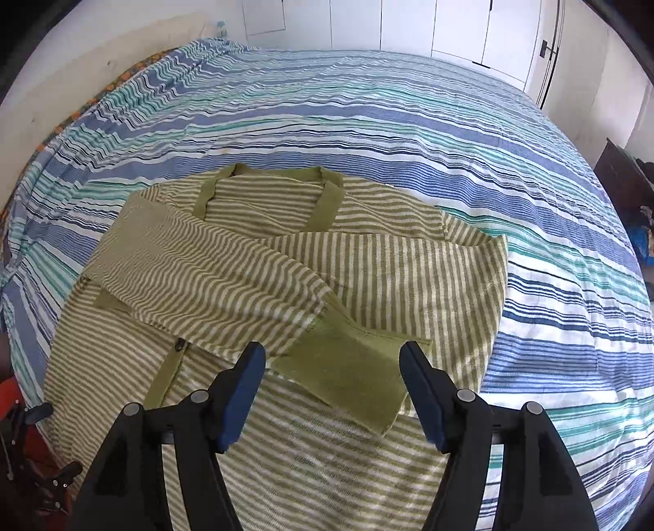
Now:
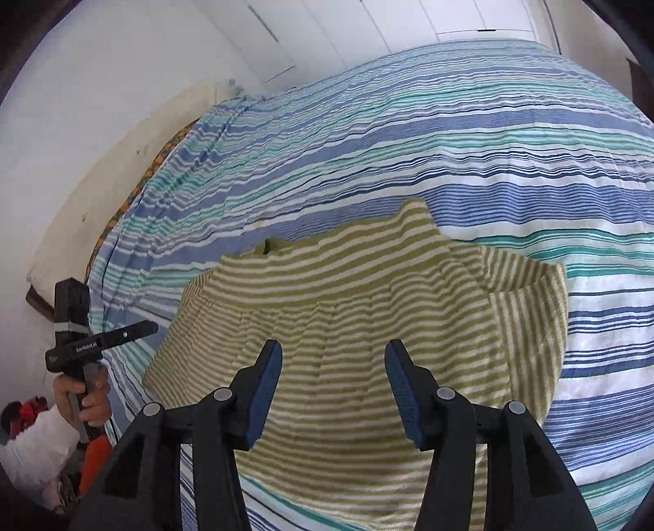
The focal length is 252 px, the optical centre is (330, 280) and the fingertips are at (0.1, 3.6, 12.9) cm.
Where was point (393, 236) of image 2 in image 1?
[367, 185]
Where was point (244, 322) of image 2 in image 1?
[197, 234]
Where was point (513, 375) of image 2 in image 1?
[466, 303]
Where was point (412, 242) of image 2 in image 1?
[383, 194]
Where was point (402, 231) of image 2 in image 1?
[376, 183]
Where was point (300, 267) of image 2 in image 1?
[269, 193]
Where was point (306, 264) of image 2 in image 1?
[276, 192]
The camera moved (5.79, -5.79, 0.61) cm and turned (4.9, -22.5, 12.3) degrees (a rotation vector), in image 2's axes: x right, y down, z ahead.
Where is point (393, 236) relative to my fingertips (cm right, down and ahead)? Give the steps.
In image 1: (367, 185)
Lens distortion: small
With the camera's turn undone = (367, 185) rotated by (-4.9, 22.5, -12.3) degrees = (454, 181)
Shift in x = 454 - 393 = 61 px
Pixels from centre = 454 - 330 = 124 px
Depth = (focal length * move right - pixels from centre * move ahead) / shift = (252 * 5.79 - 124 * 0.61) / 61 = (1459.08 - 75.64) / 61 = 1383.44 / 61 = 22.7 cm
Right of the camera ≈ 5.8 cm
Down from the camera ≈ -4.0 cm
From the fingertips = (right, down, depth) - fingertips = (5.8, -4.0, 22.7) - (0.1, 3.6, 12.9) = (5.7, -7.6, 9.8) cm
Between the fingers? no
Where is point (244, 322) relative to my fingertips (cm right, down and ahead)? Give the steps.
In image 1: (197, 234)
Lens distortion: too large to triangulate
Estimated depth ≈ 27.9 cm
Right of the camera ≈ -10.1 cm
Down from the camera ≈ 4.9 cm
From the fingertips = (right, down, depth) - fingertips = (-10.1, 4.9, 27.9) - (0.1, 3.6, 12.9) = (-10.2, 1.3, 15.0) cm
Between the fingers? no
